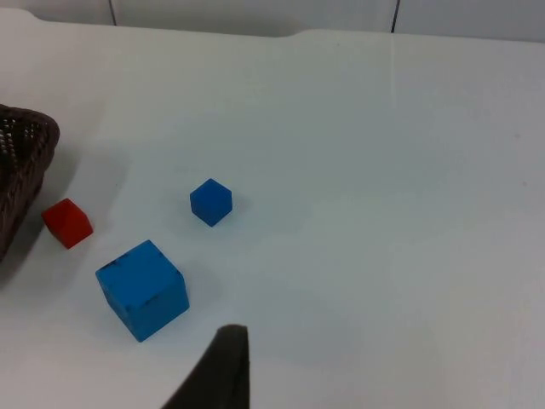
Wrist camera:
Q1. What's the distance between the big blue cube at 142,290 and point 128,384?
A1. About 0.073 metres

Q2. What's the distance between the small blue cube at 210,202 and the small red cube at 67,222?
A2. About 0.127 metres

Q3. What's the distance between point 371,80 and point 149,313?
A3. About 0.418 metres

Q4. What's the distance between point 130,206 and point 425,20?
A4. About 0.475 metres

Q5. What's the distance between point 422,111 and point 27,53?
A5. About 0.510 metres

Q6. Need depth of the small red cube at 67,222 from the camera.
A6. About 0.465 metres

